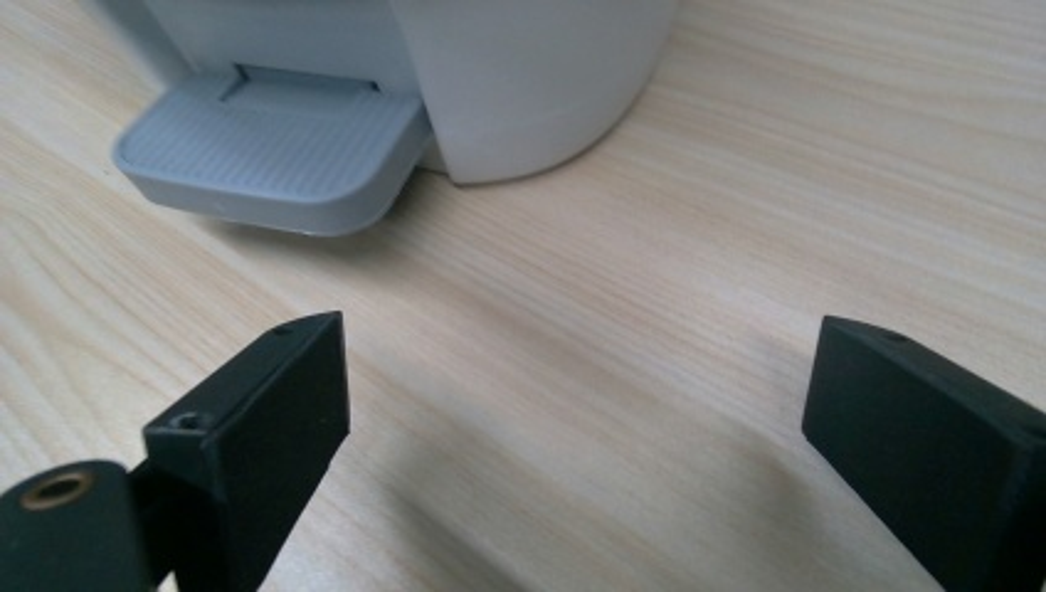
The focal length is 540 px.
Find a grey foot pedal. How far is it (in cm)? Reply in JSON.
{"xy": [270, 149], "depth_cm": 11.7}
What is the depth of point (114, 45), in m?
0.199
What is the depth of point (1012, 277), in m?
0.120
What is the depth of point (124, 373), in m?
0.125
